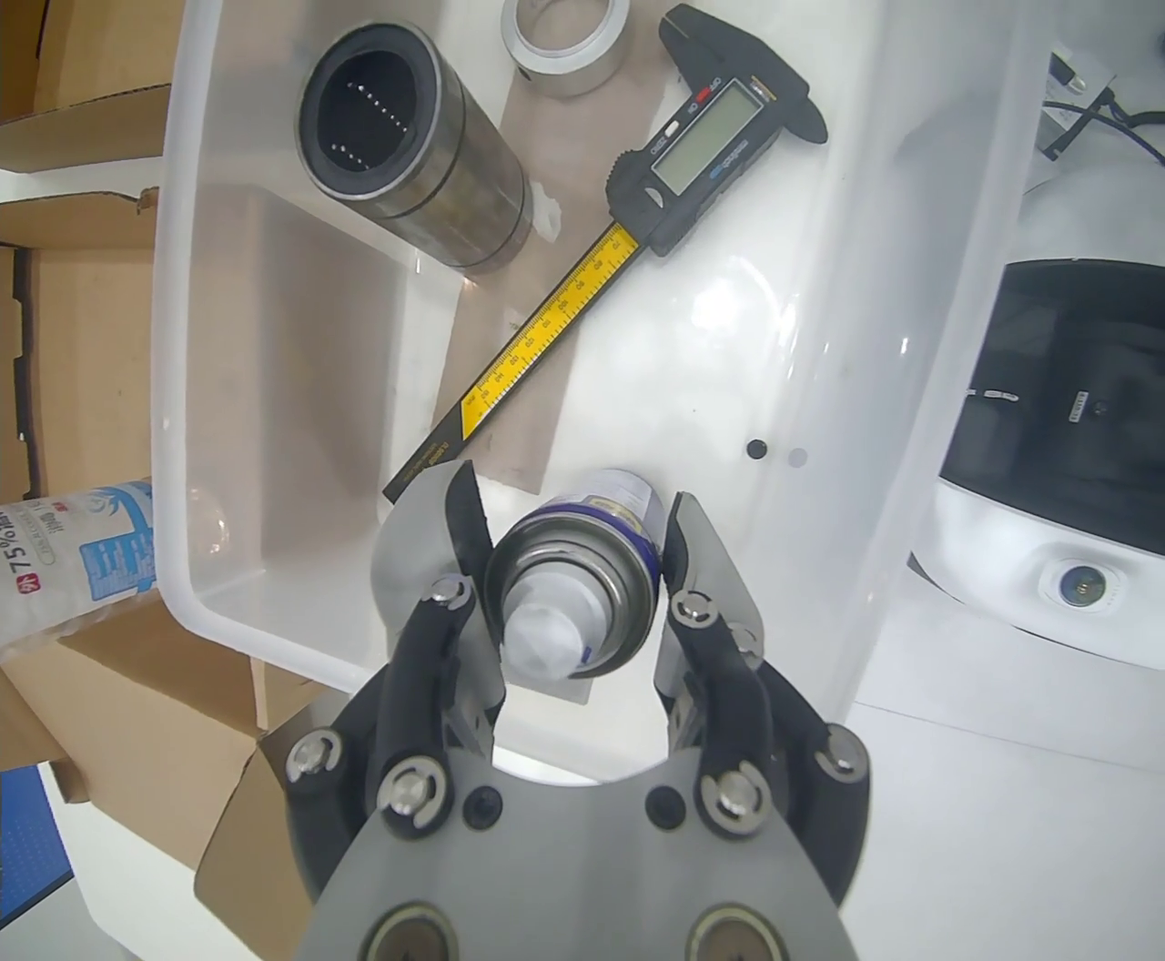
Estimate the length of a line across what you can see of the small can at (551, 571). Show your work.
Real size ≈ 4.3 cm
Endpoints: (488, 565), (659, 582)
Apparent size = √((659 - 488)² + (582 - 565)²) = 172 px
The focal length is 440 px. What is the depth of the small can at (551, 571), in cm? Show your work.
Distance = focal length · real size / apparent size = 440 · 4.3 / 172 = 11.0 cm
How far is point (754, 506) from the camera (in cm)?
18.0
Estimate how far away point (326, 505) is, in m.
0.184
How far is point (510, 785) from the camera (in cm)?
6.2
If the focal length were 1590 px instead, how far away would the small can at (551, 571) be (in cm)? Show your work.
Distance = focal length · real size / apparent size = 1590 · 4.3 / 172 = 39.8 cm
